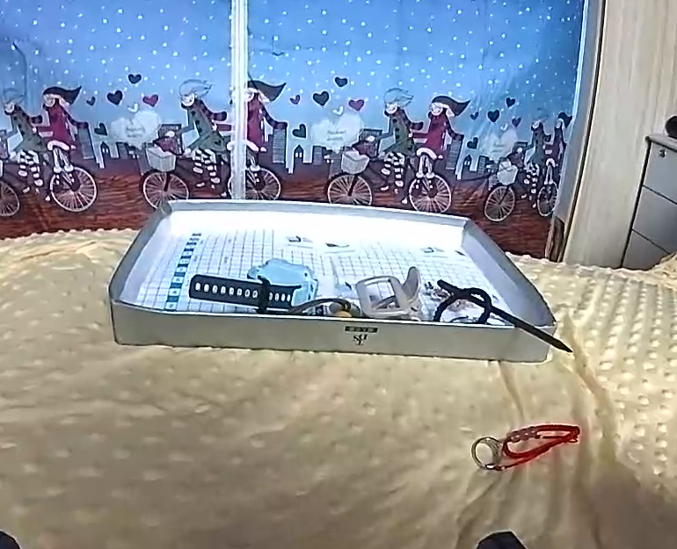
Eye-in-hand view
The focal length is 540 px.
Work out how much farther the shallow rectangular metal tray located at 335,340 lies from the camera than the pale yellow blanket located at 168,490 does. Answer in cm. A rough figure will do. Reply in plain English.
Looks like 15 cm.

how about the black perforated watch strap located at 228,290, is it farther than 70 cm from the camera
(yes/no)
No

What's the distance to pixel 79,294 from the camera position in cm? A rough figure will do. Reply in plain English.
It's 40 cm away.

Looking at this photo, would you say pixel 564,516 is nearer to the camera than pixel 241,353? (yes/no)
Yes

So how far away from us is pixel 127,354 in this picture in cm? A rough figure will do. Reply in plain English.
Depth: 35 cm.

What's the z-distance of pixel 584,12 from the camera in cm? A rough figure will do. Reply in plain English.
I'd estimate 107 cm.

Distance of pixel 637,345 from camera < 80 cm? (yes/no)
Yes

